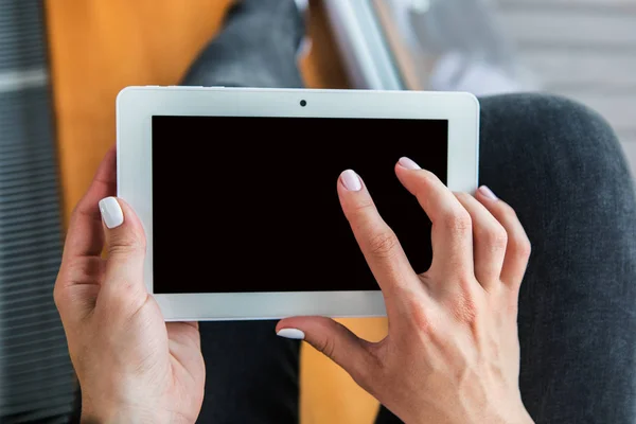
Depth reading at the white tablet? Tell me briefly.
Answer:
16.9 inches, roughly.
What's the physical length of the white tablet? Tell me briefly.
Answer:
close to 7.0 inches
